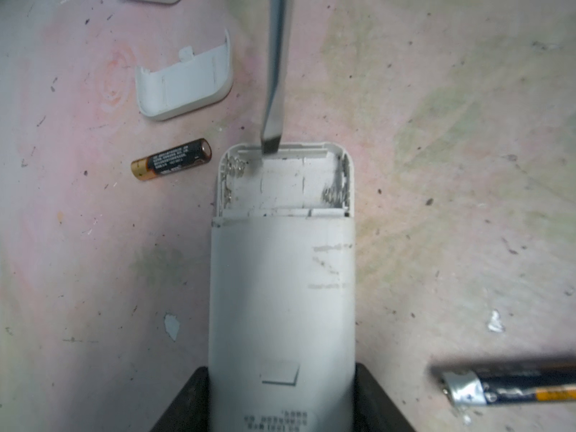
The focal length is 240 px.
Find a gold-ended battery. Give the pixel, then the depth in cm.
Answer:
(171,159), 12.2 cm

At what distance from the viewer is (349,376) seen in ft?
0.264

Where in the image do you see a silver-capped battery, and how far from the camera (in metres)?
(532, 383), 0.074 metres

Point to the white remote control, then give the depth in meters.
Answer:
(282,284), 0.083 meters

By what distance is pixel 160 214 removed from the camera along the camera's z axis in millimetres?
130

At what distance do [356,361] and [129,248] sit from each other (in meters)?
0.130

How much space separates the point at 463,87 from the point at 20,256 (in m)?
0.270

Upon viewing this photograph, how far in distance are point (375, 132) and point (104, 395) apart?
191 millimetres

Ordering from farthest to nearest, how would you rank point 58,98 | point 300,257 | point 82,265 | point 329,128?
point 58,98 > point 82,265 > point 329,128 > point 300,257

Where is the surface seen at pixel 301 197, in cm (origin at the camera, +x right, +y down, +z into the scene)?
(0.5, -0.6, 9.7)

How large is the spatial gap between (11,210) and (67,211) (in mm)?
60

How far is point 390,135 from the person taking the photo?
0.104 meters

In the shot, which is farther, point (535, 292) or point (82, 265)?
point (82, 265)

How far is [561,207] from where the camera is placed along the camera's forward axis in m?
0.086

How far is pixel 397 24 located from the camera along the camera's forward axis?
10.9 centimetres

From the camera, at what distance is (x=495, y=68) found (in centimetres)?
9.7

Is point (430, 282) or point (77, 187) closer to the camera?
point (430, 282)

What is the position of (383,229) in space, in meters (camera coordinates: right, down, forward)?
(0.038, 0.006, 0.099)

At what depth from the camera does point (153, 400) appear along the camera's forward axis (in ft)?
0.386

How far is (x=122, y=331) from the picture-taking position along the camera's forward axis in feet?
0.421

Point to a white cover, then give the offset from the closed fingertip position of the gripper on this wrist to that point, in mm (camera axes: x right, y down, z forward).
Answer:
(185, 80), offset (-51, -126, 44)
